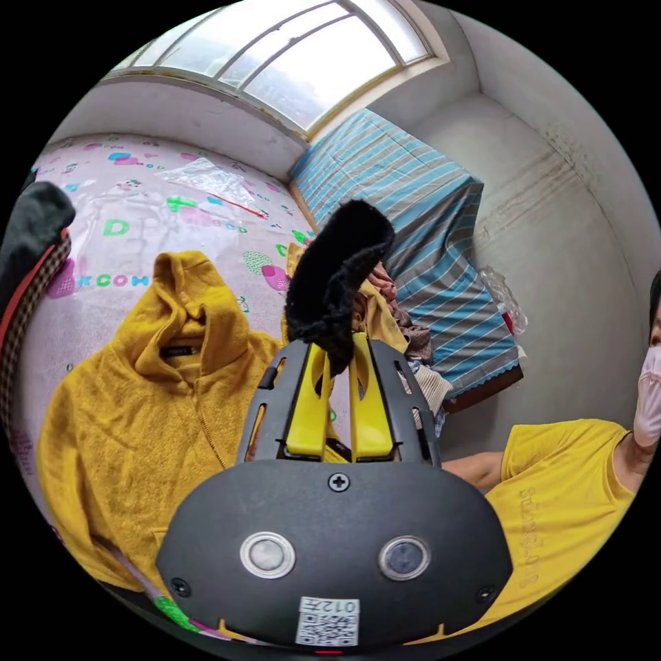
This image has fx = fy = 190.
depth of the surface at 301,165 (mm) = 1365
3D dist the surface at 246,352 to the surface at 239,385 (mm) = 79
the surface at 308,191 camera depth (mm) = 1347
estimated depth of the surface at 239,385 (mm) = 396
